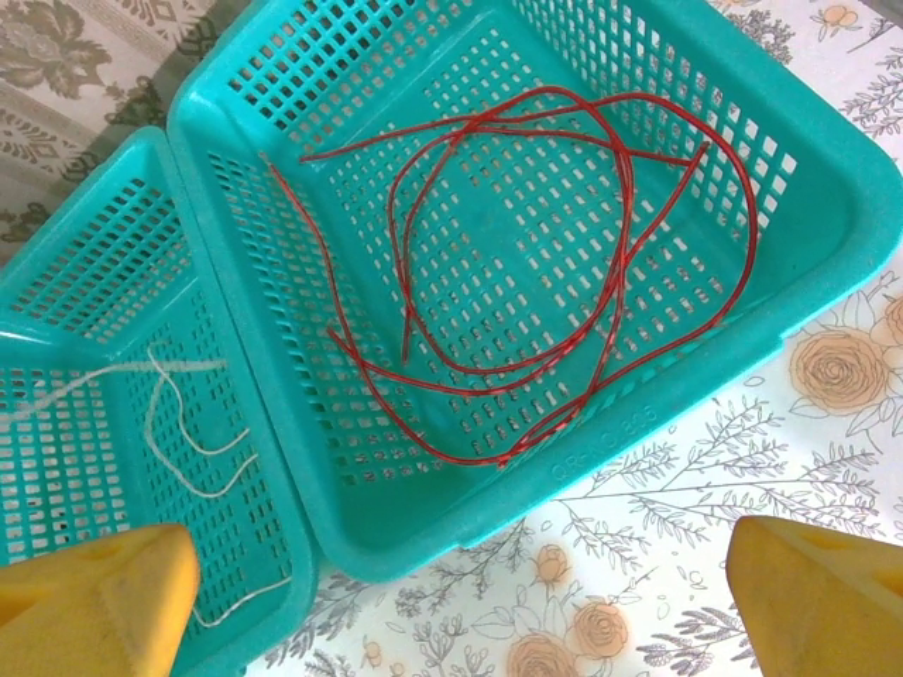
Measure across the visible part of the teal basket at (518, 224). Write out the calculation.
Actual size ≈ 26.4 cm
Edge pixels: (245, 348), (744, 36)
Size in pixels = sqrt((744 - 245)^2 + (348 - 36)^2) = 589 px
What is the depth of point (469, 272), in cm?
35.9
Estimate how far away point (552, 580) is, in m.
0.30
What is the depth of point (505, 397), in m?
0.33
